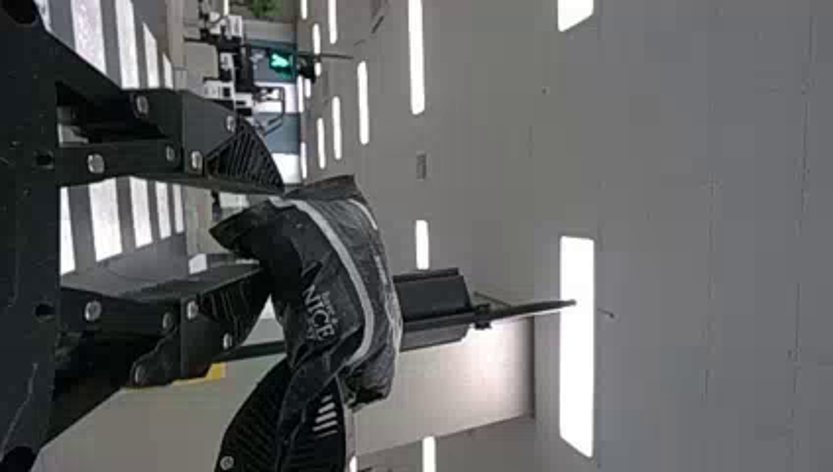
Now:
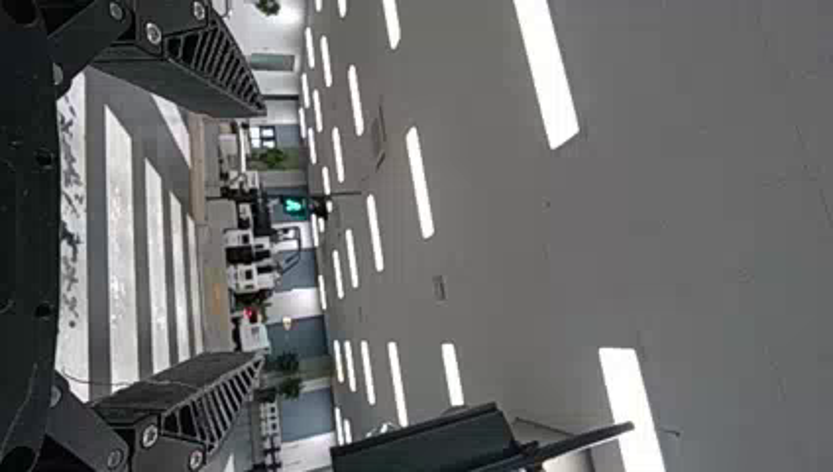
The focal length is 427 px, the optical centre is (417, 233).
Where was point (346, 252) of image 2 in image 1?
[332, 121]
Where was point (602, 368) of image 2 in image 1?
[560, 255]
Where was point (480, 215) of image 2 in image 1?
[473, 95]
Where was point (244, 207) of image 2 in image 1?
[226, 57]
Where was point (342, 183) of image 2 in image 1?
[334, 45]
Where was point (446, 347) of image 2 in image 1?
[420, 224]
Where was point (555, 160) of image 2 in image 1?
[560, 42]
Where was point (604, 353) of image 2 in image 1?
[565, 241]
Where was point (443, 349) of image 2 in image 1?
[417, 225]
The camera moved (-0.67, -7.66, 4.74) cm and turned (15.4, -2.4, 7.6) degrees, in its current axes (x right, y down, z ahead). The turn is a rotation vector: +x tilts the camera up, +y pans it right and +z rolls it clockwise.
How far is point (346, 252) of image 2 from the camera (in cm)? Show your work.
Same point in image 1: (332, 121)
Lens distortion: small
Without the rotation = (332, 121) rotated by (-15.4, 2.4, -7.6) degrees = (347, 249)
Disparity in y = 249 - 252 = -3 px, too small to triangulate
Estimated depth ≈ 879.7 cm
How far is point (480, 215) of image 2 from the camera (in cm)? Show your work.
Same point in image 1: (473, 95)
Lens distortion: small
Without the rotation = (473, 95) rotated by (-15.4, 2.4, -7.6) degrees = (478, 207)
Disparity in y = 207 - 215 = -8 px, too small to triangulate
Estimated depth ≈ 346.6 cm
